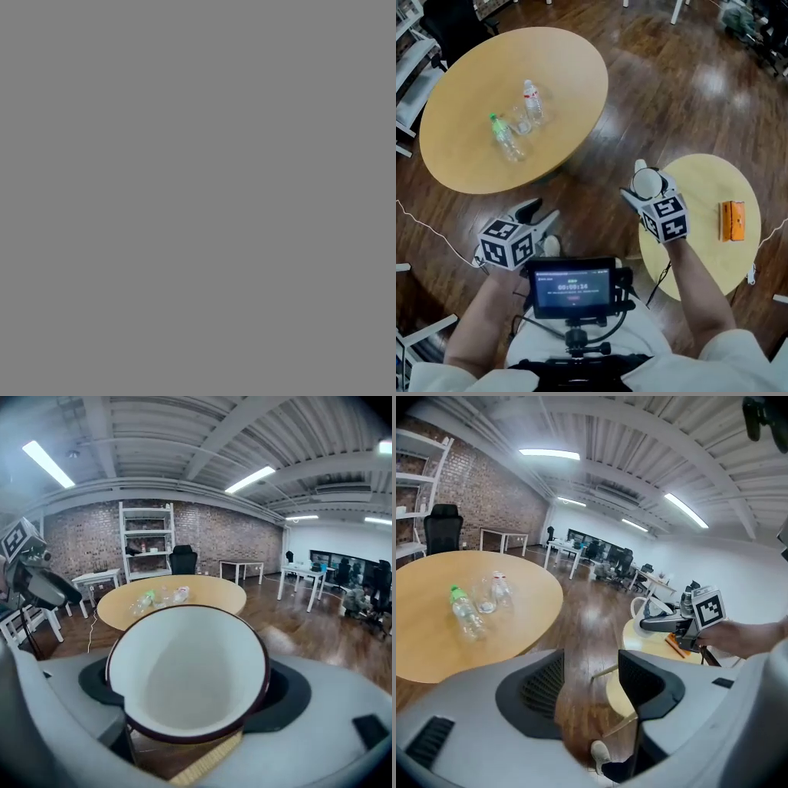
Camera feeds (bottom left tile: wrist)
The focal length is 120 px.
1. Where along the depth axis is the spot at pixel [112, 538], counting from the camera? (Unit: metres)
2.092
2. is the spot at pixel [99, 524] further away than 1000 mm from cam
yes
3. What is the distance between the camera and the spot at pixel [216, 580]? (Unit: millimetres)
998
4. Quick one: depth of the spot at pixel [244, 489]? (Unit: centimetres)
242.2
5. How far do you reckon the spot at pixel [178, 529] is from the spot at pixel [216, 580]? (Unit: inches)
92.2
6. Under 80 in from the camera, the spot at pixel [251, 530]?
no
